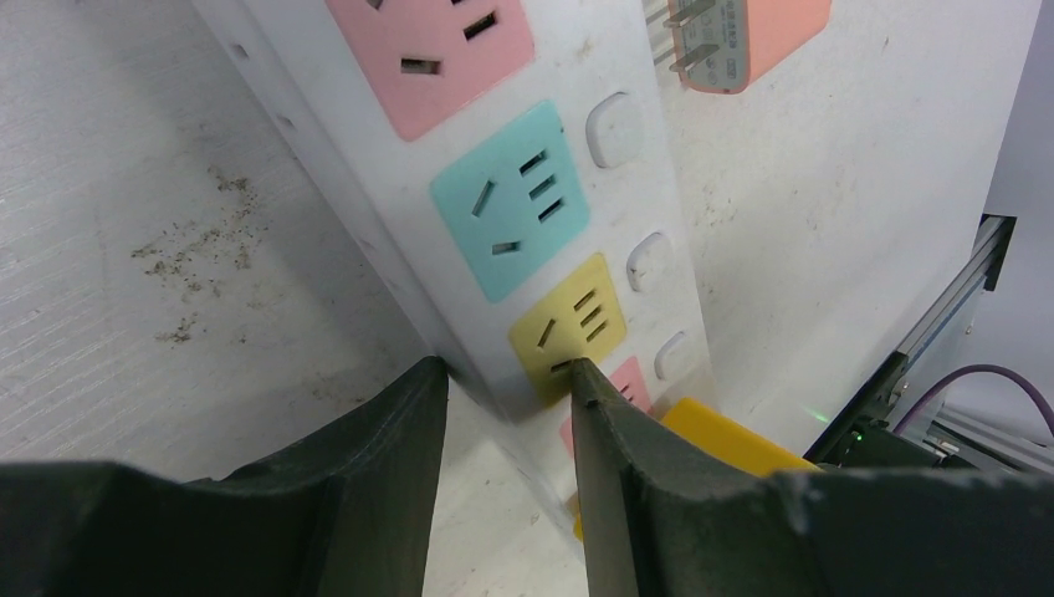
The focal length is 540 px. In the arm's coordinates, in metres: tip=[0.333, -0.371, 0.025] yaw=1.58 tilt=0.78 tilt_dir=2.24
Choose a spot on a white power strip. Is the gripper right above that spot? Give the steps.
White power strip: pixel (510, 212)
Going straight down, the gripper lands at: (505, 366)
Gap right in the picture ≈ -0.008 m
Gap up in the picture ≈ 0.048 m
Picture right, in the arm's axes = (cos(yaw), sin(yaw)) = (cos(1.58), sin(1.58)) = (-0.009, 1.000)
Picture up, in the arm's axes = (-sin(yaw), cos(yaw)) = (-1.000, -0.009)
Move = gap right · picture right + gap up · picture up = -0.008 · (-0.009, 1.000) + 0.048 · (-1.000, -0.009) = (-0.048, -0.008) m
Goal = tip + move = (0.333, -0.371) + (-0.048, -0.008) = (0.285, -0.379) m
Distance to move = √((-0.048)² + (-0.008)²) = 0.049 m
Lined up (within 0.02 m)? 0.049 ≥ 0.02, so no
